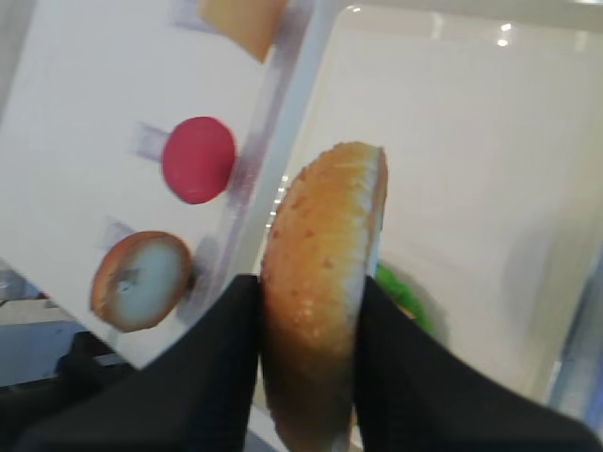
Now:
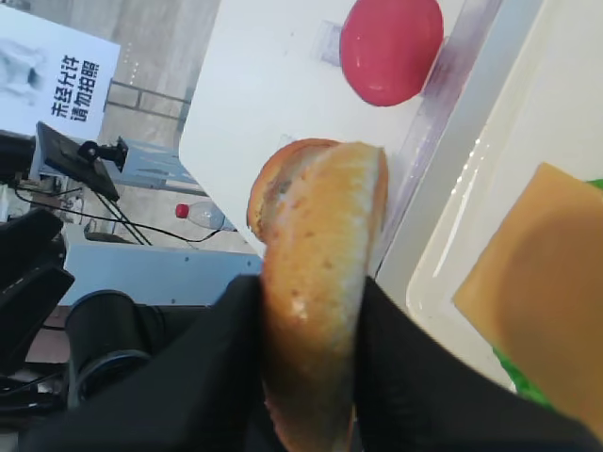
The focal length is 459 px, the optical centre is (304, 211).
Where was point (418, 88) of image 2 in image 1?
[223, 187]
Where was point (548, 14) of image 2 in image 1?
[302, 143]
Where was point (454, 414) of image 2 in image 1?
on the gripper
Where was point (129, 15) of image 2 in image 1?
out of view
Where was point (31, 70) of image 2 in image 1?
out of view
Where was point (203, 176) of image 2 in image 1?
[12, 256]
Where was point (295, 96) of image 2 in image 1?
[114, 182]
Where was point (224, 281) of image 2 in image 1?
[31, 356]
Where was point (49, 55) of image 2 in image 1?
out of view
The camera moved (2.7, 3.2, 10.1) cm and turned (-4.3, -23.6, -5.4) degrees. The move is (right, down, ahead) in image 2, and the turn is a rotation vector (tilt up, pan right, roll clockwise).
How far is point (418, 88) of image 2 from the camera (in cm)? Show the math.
In image 1: (223, 187)
Lens distortion: small
With the camera's turn undone = (223, 187) rotated by (4.3, 23.6, 5.4) degrees = (419, 153)
Parallax in y = 153 − 88 = 65 px
Pixels from centre = 153 − 211 = -58 px
Depth = (focal length × move down − pixels from centre × move ahead) ÷ parallax = (459 × 3.2 − (-58) × 10.1) ÷ 65 = (1468.8 − (-585.8)) ÷ 65 = 2054.6 ÷ 65 = 31.6 cm
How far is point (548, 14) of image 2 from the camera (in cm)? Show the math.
In image 1: (302, 143)
Lens distortion: small
With the camera's turn undone = (302, 143) rotated by (4.3, 23.6, 5.4) degrees = (513, 109)
Parallax in y = 109 − 14 = 95 px
Pixels from centre = 109 − 211 = -102 px
Depth = (focal length × move down − pixels from centre × move ahead) ÷ parallax = (459 × 3.2 − (-102) × 10.1) ÷ 95 = (1468.8 − (-1030.2)) ÷ 95 = 2499 ÷ 95 = 26.3 cm
